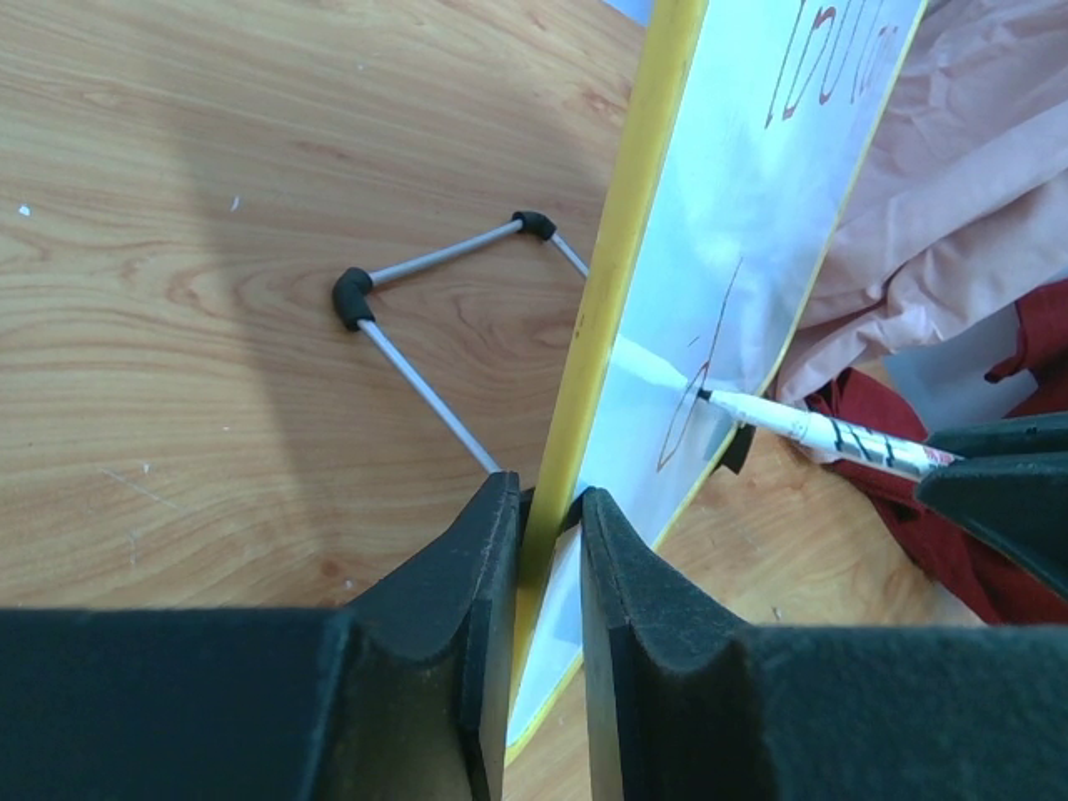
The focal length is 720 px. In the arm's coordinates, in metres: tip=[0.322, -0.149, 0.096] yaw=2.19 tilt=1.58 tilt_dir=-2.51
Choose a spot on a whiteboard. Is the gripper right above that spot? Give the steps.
Whiteboard: at (803, 37)
Going straight down, the gripper lands at: (550, 497)
Gap right in the picture ≈ -0.001 m
Gap up in the picture ≈ 0.076 m
Picture right, in the arm's axes = (cos(yaw), sin(yaw)) = (cos(2.19), sin(2.19)) = (-0.580, 0.814)
Picture up, in the arm's axes = (-sin(yaw), cos(yaw)) = (-0.814, -0.580)
Move = gap right · picture right + gap up · picture up = -0.001 · (-0.580, 0.814) + 0.076 · (-0.814, -0.580) = (-0.061, -0.045) m
Target = tip + move = (0.322, -0.149) + (-0.061, -0.045) = (0.261, -0.194) m
Length of the move = √((-0.061)² + (-0.045)²) = 0.076 m
Lined up (within 0.02 m)? 0.076 ≥ 0.02, so no
